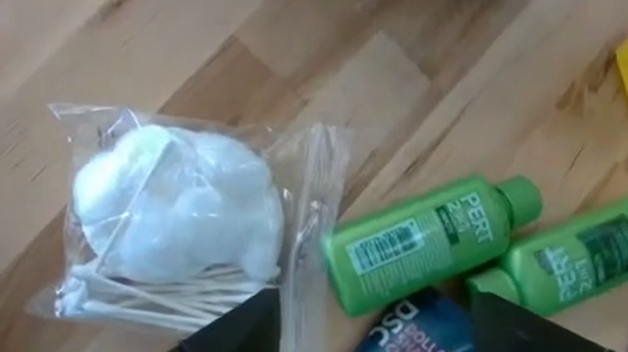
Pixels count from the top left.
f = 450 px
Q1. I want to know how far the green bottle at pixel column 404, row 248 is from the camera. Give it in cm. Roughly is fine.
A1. About 18 cm.

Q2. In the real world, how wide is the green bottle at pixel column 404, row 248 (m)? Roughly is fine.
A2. Around 0.04 m, I'd say.

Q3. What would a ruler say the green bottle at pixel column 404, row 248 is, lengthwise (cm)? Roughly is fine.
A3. Maybe 10 cm.

